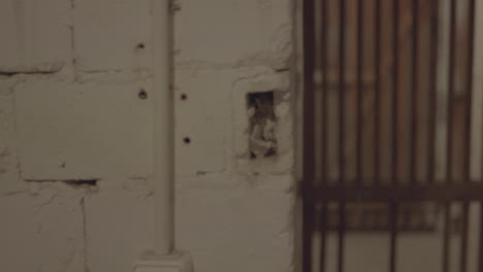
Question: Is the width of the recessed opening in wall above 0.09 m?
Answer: no

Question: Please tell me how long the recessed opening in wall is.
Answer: 0.118 m

